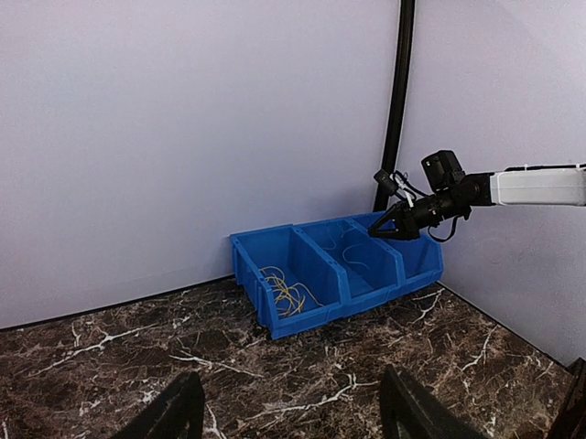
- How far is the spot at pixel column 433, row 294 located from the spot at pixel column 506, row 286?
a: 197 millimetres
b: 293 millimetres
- a
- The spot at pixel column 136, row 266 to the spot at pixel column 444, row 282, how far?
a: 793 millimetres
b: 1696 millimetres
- a
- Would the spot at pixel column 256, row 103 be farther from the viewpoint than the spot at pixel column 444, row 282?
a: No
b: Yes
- a
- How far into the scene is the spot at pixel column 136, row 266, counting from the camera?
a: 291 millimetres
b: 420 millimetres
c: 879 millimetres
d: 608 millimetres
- d
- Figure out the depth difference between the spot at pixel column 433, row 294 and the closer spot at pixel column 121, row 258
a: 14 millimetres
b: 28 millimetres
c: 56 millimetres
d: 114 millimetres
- d
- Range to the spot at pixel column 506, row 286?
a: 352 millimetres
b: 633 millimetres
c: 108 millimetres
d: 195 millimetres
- b
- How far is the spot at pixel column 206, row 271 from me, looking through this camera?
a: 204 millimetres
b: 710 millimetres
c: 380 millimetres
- b
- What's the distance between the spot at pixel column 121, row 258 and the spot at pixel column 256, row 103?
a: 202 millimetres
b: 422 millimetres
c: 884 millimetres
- b
